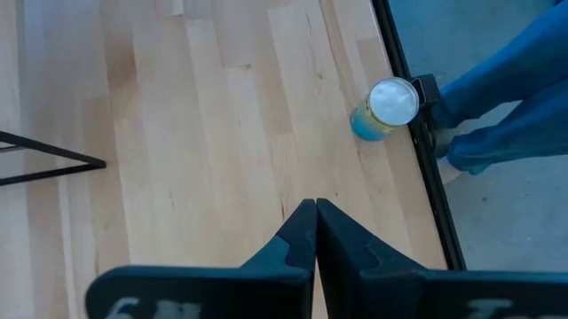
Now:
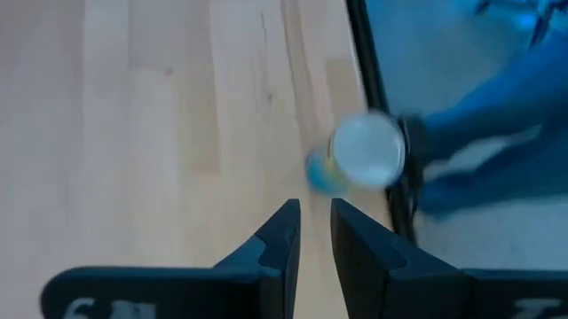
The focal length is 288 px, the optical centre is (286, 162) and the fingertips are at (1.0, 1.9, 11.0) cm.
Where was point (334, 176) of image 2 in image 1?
[372, 125]
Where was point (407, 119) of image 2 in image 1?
[422, 79]
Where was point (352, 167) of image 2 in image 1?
[384, 117]
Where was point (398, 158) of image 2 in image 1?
[414, 105]
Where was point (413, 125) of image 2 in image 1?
[427, 83]
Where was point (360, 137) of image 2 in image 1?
[387, 96]
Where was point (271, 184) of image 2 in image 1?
[327, 138]
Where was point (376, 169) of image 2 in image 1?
[401, 115]
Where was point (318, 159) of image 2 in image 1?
[359, 114]
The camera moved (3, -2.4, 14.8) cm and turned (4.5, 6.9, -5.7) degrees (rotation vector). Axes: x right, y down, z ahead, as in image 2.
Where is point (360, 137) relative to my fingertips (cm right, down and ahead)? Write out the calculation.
Same point in image 1: (387, 96)
Lens distortion: small
Corrected for the turn = (387, 96) rotated by (-4.5, -6.9, 5.7) degrees = (353, 129)
Disparity in y = 129 - 137 = -8 px, too small to triangulate
Estimated depth ~ 24.7 cm
Right of the camera = (x - centre x) * depth / focal length = (360 - 286) * 24.7 / 288 = 6.3 cm
Down from the camera = (y - centre y) * depth / focal length = (137 - 162) * 24.7 / 288 = -2.1 cm
From the fingertips = (right, down, depth) - fingertips = (6.3, -2.1, 24.7) - (1.0, 1.9, 11.0) = (5.3, -4.0, 13.7) cm
Would closing now pinch that exact spot? no
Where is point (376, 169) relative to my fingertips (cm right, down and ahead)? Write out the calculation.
Same point in image 1: (401, 115)
Lens distortion: small, but the point shifts too little to triangulate reliably
Estimated depth ~ 24.4 cm
Right of the camera = (x - centre x) * depth / focal length = (376 - 286) * 24.4 / 288 = 7.6 cm
Down from the camera = (y - centre y) * depth / focal length = (169 - 162) * 24.4 / 288 = 0.6 cm
From the fingertips = (right, down, depth) - fingertips = (7.6, 0.6, 24.4) - (1.0, 1.9, 11.0) = (6.6, -1.3, 13.4) cm
Would closing now pinch that exact spot? no
